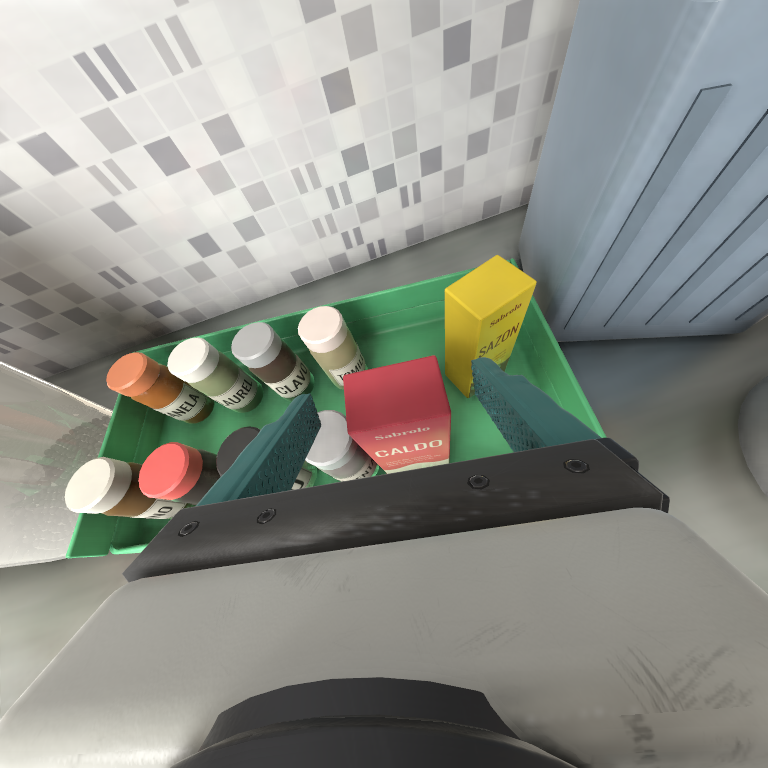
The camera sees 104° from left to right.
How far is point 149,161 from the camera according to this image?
0.950 feet

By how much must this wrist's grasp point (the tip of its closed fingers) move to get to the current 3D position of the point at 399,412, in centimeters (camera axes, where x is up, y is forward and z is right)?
(-1.0, -1.9, 0.3)

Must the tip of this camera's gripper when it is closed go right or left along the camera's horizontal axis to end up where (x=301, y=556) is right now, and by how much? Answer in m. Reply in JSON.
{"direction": "left", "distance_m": 0.022}

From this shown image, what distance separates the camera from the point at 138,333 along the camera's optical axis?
0.45 meters

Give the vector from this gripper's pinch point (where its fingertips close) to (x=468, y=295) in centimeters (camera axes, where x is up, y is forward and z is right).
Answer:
(7.0, 2.7, 5.6)

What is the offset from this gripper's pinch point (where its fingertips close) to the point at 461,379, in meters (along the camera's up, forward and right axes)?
(0.011, 0.115, 0.074)

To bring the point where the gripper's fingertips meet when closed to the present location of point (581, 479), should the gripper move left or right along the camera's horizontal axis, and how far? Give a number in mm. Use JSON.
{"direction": "right", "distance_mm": 34}

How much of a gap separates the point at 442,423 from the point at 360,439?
5.0 centimetres

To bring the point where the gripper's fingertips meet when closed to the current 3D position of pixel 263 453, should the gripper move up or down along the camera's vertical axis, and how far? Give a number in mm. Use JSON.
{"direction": "down", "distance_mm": 23}

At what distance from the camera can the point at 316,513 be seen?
0.07 metres

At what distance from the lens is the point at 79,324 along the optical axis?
41.3 centimetres

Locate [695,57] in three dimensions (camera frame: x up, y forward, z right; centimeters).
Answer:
(14.9, 13.4, 14.2)

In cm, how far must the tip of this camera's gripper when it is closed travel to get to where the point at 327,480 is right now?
16.9

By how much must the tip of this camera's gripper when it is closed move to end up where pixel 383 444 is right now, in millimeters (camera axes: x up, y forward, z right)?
(-33, 7, -6)

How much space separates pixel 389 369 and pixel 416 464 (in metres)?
0.11

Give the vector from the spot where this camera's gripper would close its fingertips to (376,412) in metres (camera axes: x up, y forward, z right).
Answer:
(-0.010, -0.016, -0.010)

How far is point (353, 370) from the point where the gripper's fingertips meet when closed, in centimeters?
13.9

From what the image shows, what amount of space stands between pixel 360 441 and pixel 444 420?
0.05 meters

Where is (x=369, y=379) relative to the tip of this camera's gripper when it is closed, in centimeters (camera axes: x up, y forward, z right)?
(0.9, -0.6, -1.4)

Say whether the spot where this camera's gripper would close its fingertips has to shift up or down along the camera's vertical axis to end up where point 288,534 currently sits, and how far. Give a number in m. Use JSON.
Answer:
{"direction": "down", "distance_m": 0.026}
